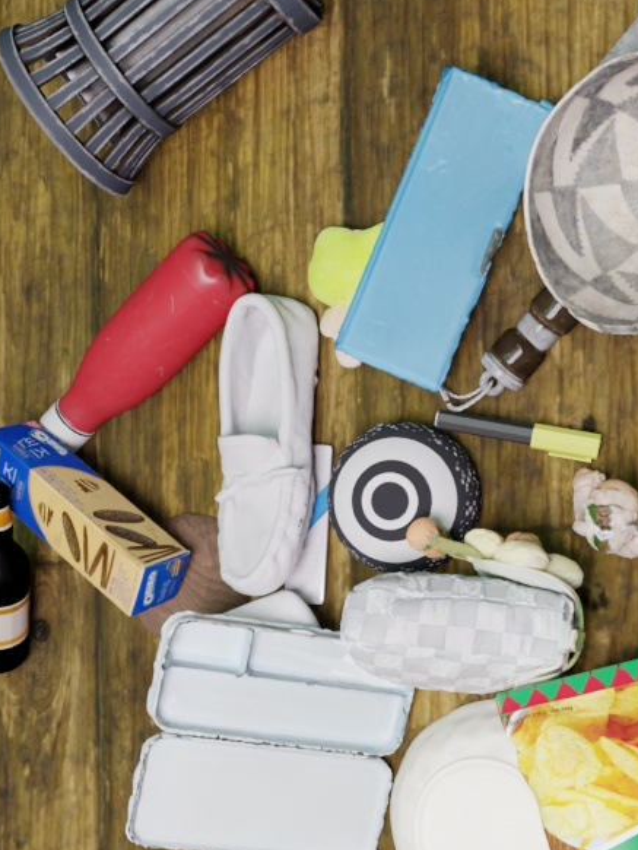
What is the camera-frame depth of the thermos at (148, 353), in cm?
114.6
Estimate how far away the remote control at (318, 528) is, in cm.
109.9
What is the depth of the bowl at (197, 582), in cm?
113.9
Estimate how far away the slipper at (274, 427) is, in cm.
107.6
